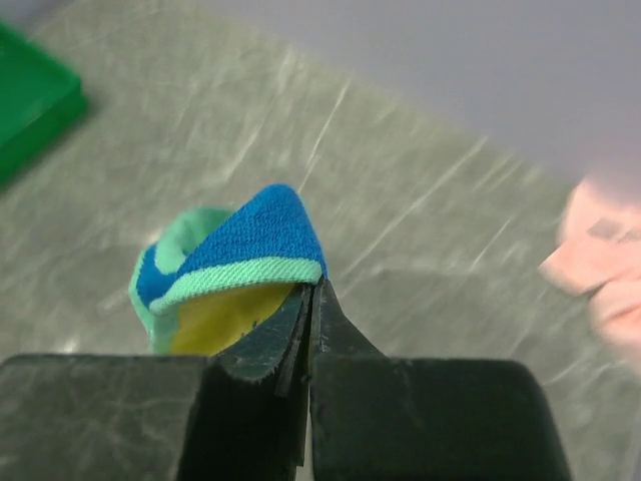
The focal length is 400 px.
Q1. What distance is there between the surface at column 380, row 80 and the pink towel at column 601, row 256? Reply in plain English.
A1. Straight-line distance, the surface at column 380, row 80 to the pink towel at column 601, row 256: 0.418 meters.

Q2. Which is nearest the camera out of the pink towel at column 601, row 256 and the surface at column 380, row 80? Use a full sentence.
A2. Of the pink towel at column 601, row 256 and the surface at column 380, row 80, the one in front from the camera's view is the pink towel at column 601, row 256.

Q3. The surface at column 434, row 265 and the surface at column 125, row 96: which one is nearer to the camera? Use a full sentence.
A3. From the camera's viewpoint, the closer of the surface at column 434, row 265 and the surface at column 125, row 96 is the surface at column 434, row 265.

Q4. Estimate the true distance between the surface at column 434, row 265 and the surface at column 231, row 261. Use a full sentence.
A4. The straight-line distance between the surface at column 434, row 265 and the surface at column 231, row 261 is 0.452 meters.

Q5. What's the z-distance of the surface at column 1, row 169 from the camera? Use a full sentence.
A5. The surface at column 1, row 169 sits 0.566 meters from the camera.

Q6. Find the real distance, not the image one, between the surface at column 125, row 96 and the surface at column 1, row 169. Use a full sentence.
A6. The straight-line distance between the surface at column 125, row 96 and the surface at column 1, row 169 is 0.211 meters.

